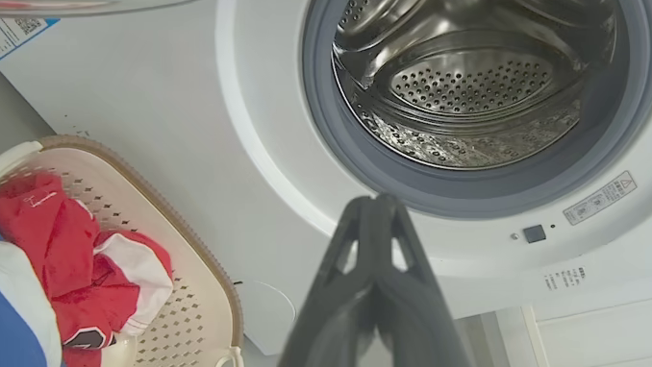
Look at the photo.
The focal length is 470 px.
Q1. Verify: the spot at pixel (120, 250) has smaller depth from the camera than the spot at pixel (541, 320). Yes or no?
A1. Yes.

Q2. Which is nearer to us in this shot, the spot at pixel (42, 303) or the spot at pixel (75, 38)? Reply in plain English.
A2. Of the spot at pixel (42, 303) and the spot at pixel (75, 38), the lower depth value goes to the spot at pixel (42, 303).

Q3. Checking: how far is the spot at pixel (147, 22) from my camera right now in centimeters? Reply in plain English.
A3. As far as I can tell, the spot at pixel (147, 22) is 47.1 cm from the camera.

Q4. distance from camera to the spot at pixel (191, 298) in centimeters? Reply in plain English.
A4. Measured from the camera, the spot at pixel (191, 298) is 57.8 cm away.

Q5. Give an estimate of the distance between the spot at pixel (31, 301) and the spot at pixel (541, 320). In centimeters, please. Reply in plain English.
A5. The straight-line distance between the spot at pixel (31, 301) and the spot at pixel (541, 320) is 185.1 cm.

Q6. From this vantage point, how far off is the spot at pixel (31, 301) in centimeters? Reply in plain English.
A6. From the viewpoint of this photo, the spot at pixel (31, 301) is 40.5 cm away.

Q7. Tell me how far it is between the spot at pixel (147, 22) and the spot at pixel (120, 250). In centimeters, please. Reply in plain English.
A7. A string stretched from the spot at pixel (147, 22) to the spot at pixel (120, 250) would measure 23.4 cm.

